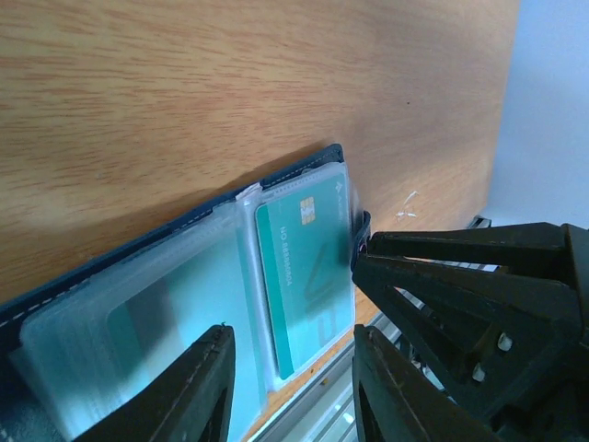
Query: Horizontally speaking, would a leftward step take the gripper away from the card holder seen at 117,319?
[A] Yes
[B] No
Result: [B] No
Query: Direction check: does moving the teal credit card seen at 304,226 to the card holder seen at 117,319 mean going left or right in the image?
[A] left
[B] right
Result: [A] left
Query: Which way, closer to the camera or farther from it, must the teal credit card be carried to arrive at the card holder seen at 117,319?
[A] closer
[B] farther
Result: [A] closer
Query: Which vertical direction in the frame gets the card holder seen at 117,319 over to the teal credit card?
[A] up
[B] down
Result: [A] up
